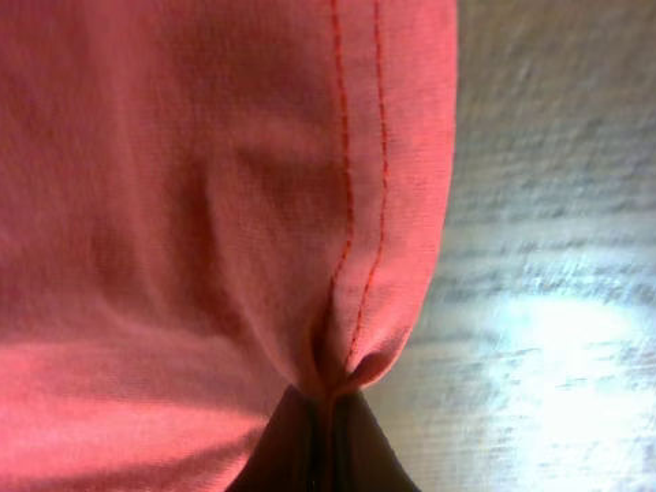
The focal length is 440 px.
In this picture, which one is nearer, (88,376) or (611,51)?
(611,51)

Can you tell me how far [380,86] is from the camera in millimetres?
70

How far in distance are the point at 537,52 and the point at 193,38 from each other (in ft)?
0.17

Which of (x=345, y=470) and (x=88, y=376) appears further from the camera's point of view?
(x=88, y=376)

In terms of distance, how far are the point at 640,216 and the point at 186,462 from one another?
0.362 feet

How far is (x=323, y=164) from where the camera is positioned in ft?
0.25

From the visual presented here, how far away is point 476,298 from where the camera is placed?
86 millimetres

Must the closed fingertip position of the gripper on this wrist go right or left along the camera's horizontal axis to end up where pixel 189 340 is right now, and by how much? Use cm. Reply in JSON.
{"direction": "left", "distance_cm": 2.7}

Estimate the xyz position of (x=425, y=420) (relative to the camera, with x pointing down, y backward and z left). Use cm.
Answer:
(3.8, -9.8, -2.1)

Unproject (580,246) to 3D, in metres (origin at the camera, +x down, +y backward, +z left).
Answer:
(0.000, -0.080, -0.046)

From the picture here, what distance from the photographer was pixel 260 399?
9.5cm

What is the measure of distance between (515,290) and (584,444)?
0.144 feet

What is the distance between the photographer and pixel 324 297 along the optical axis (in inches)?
3.31

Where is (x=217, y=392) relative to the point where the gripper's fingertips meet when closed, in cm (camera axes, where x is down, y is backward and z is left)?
(-0.3, -0.1, 2.2)

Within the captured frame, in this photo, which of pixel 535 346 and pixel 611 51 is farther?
pixel 535 346

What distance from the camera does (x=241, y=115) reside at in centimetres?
7.3

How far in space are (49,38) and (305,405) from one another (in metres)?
0.07

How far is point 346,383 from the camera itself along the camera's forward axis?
0.09 m

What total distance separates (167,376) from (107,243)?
32 millimetres

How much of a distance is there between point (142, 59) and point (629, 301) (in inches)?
3.79

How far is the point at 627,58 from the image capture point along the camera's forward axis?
0.07 metres

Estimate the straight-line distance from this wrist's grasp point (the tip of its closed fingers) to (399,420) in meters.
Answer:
0.02

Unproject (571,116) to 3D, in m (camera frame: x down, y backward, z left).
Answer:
(-0.021, -0.072, -0.039)

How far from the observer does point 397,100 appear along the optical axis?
71 mm

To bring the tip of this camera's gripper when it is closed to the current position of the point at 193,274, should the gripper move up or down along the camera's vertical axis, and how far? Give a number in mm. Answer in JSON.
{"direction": "up", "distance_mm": 29}
